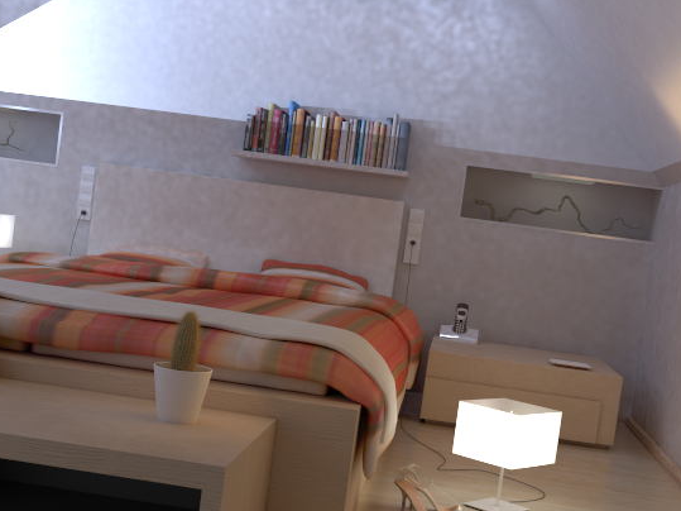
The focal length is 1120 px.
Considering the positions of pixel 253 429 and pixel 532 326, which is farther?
pixel 532 326

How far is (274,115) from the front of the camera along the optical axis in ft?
19.0

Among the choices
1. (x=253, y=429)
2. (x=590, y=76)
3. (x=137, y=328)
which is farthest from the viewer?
(x=590, y=76)

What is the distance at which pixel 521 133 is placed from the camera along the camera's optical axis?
5.85 m

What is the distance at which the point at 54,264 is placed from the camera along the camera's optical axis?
4.97 metres

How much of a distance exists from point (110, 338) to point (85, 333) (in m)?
0.07

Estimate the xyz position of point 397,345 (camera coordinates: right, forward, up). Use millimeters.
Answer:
(213, 4180, -339)

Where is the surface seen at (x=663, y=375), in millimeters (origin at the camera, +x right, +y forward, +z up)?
(1463, 5034, -540)

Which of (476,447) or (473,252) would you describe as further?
(473,252)

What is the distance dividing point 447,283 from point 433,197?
46 cm

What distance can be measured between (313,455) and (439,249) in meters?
3.08

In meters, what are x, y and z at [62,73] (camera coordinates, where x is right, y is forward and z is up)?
(-1.50, 6.12, 0.98)

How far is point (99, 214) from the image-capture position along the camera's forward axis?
600cm

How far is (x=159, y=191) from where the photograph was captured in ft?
19.6

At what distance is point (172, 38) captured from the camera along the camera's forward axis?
605 centimetres

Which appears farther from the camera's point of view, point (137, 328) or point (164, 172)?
point (164, 172)

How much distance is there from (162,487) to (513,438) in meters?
1.10

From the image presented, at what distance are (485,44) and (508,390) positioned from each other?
1930mm

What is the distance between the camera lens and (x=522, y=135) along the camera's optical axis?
19.2ft

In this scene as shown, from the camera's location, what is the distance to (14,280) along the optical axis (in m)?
3.71

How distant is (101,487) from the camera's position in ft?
9.51

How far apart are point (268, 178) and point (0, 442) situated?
3748mm

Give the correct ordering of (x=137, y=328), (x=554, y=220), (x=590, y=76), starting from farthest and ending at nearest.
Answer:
(x=554, y=220) > (x=590, y=76) > (x=137, y=328)
